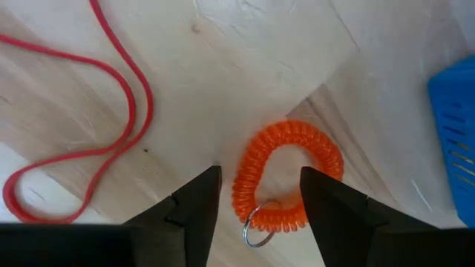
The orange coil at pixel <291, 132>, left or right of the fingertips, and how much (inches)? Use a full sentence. Centering the tool tip on the orange coil at pixel <291, 132> calls for a sideways translation of 0.5 in to the right.
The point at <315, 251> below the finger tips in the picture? Yes.
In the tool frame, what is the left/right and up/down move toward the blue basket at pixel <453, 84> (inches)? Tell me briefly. It's 3.2 in to the right and 1.6 in up.
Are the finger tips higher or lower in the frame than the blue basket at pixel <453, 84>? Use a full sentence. The finger tips are lower in the frame.
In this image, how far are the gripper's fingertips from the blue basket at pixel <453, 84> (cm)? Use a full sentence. From the end effector fingertips to the blue basket at pixel <453, 84> it is 9.0 cm.
